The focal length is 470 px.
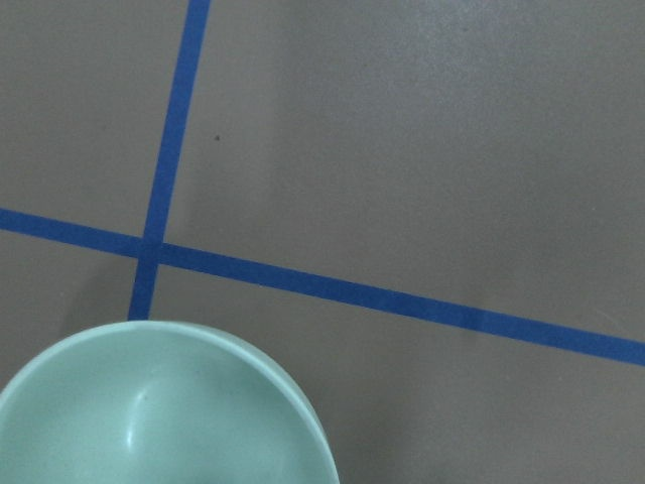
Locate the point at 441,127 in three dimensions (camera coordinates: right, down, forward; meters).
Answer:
(0.053, -0.050, 0.206)

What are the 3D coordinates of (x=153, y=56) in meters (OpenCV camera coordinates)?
(-0.078, -0.085, 0.215)

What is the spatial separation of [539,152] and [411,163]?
5.5 centimetres

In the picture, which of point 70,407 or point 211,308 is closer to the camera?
point 70,407

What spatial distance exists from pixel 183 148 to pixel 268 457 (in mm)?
143

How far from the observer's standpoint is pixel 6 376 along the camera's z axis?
22.6 centimetres

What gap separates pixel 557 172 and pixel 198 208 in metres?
0.161

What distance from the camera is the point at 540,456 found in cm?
20.7

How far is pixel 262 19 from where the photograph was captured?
8.27 inches

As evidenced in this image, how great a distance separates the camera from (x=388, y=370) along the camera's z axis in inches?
8.30

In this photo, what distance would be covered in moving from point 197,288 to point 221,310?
0.049 feet

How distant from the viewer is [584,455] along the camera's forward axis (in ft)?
0.673

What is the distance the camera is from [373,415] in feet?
0.696

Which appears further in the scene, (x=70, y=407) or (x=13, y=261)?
(x=13, y=261)

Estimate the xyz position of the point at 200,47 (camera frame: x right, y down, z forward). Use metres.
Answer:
(-0.056, -0.088, 0.213)

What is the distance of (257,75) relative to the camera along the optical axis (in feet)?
0.693

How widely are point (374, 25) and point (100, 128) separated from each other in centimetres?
13.5

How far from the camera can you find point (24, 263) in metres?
0.223

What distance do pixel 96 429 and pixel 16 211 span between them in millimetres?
110

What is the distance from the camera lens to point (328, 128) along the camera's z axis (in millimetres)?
209

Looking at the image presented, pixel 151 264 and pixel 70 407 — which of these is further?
pixel 151 264
